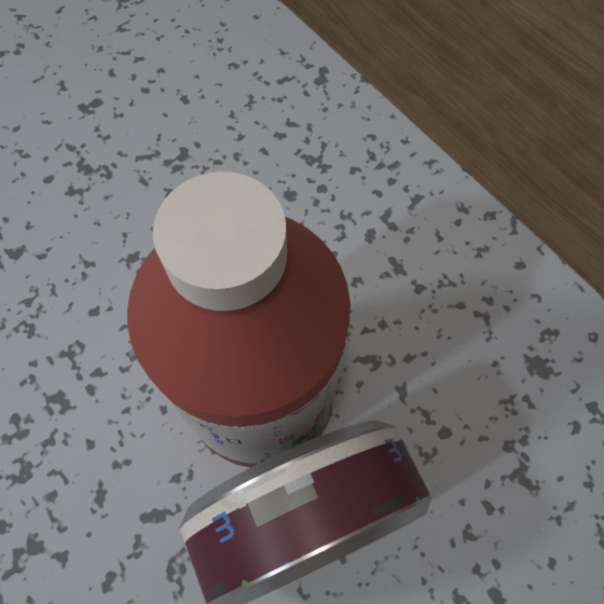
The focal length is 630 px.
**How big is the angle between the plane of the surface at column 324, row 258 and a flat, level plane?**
57 deg

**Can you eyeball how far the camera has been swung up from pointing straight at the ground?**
22 deg

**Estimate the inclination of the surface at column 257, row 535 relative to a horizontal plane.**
25 deg

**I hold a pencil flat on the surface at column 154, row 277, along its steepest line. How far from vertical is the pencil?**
33 deg

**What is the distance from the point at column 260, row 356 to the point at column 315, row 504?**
5.3 cm

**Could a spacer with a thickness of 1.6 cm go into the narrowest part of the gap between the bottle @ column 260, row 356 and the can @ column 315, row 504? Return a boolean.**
false

